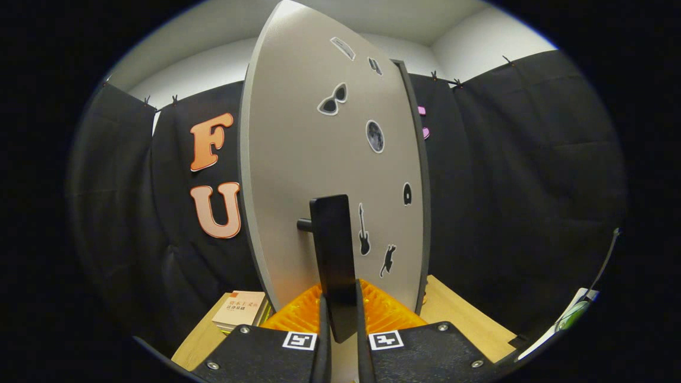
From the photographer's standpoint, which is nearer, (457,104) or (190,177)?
(190,177)

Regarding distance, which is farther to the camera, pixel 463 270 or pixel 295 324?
pixel 463 270

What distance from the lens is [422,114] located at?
0.938 m

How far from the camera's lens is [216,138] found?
0.825 meters

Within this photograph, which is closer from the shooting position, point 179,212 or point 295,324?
point 295,324

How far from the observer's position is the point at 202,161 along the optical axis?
816 mm

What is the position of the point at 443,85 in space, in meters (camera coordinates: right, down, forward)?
(0.651, -0.799, 0.954)

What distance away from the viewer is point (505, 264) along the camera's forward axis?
74.8 centimetres

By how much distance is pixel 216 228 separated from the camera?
808mm

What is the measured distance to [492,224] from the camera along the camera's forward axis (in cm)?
85.8

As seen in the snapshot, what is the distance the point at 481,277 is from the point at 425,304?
666mm

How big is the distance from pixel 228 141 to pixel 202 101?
436 mm

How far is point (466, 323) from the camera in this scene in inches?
14.63

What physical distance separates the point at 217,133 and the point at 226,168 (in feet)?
0.779

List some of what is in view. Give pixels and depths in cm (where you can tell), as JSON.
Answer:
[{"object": "short peg", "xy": [304, 224]}, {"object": "light wooden tabletop", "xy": [466, 321], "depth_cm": 38.1}, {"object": "long black handle", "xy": [331, 247]}]

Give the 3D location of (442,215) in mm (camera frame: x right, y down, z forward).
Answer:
(542, 140, 932)

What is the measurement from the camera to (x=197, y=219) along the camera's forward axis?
80.0cm

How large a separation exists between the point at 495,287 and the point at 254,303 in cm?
132.5
